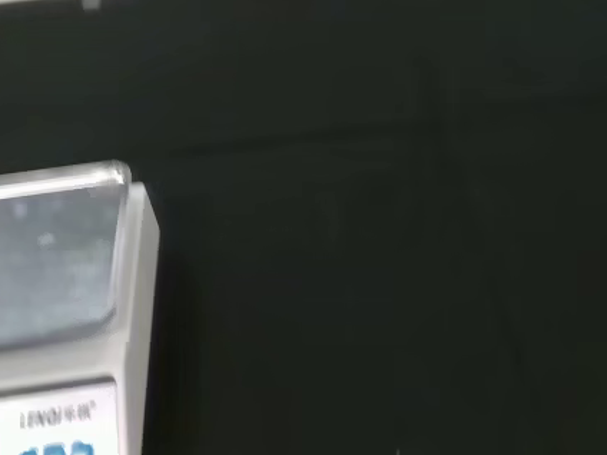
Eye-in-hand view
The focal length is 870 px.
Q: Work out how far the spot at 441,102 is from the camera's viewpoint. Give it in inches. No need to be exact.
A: 31
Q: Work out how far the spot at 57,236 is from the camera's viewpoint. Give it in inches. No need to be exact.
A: 24
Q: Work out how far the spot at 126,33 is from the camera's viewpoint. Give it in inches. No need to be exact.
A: 37
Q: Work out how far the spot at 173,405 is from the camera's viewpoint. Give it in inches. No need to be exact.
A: 23
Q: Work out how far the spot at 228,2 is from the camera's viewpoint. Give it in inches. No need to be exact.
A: 38
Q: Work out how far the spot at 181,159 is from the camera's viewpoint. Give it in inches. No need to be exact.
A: 30
